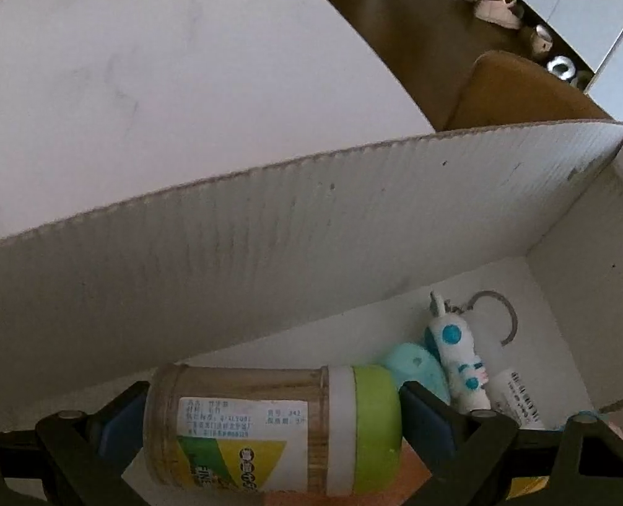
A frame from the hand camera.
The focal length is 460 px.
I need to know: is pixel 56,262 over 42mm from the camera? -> Yep.
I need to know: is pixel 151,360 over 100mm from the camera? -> Yep.
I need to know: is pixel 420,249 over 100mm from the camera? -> Yep.
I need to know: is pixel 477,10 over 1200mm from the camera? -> Yep.
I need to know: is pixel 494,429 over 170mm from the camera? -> Nope.
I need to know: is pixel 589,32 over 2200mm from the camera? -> Nope.
